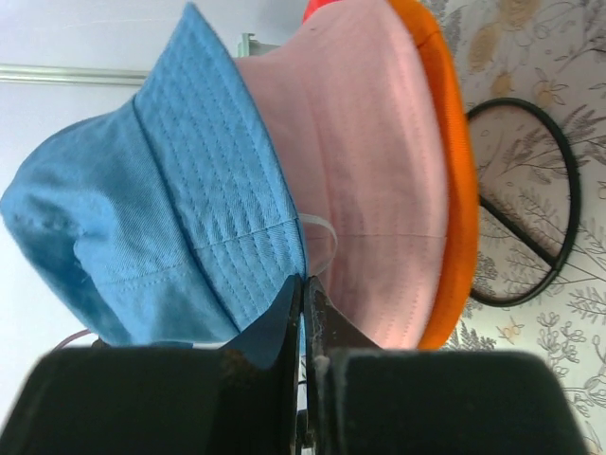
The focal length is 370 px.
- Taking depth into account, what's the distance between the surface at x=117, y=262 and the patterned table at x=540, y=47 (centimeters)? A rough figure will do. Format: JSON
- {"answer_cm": 26}
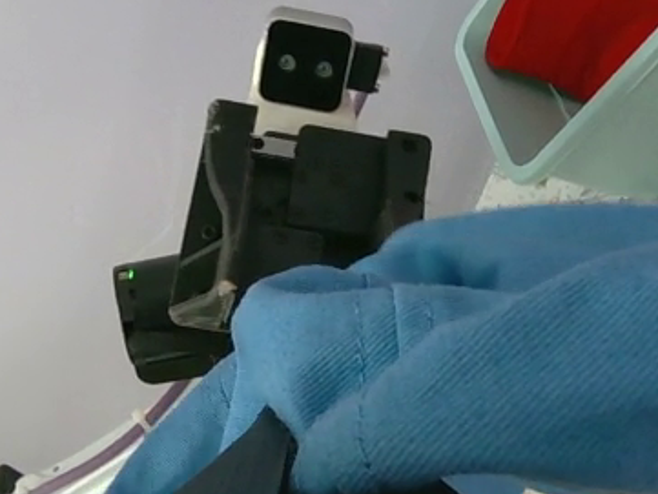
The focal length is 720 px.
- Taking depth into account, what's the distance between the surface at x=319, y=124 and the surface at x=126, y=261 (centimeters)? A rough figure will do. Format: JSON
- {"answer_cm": 49}
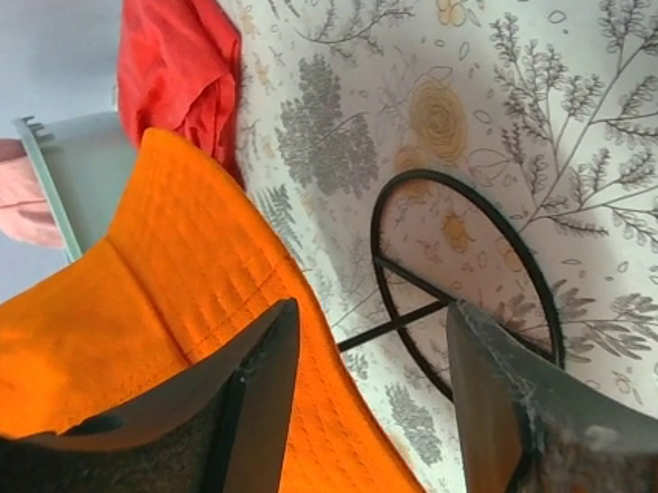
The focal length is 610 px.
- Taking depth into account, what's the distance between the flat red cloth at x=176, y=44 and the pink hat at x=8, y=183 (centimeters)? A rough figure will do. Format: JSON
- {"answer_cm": 23}
